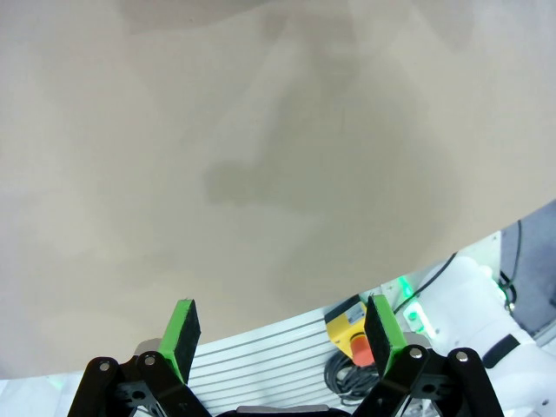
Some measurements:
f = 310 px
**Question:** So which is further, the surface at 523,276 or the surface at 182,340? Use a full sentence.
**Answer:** When the surface at 523,276 and the surface at 182,340 are compared by camera distance, the farther is the surface at 523,276.

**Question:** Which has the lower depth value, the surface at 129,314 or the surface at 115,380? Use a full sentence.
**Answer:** Between the surface at 129,314 and the surface at 115,380, the one closer to the camera is the surface at 115,380.

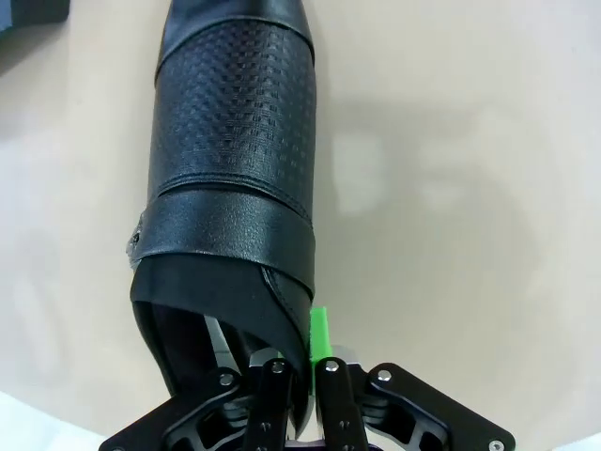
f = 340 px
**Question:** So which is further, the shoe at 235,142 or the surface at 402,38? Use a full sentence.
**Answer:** When the shoe at 235,142 and the surface at 402,38 are compared by camera distance, the farther is the surface at 402,38.

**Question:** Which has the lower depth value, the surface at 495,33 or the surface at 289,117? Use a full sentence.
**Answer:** Between the surface at 495,33 and the surface at 289,117, the one closer to the camera is the surface at 289,117.

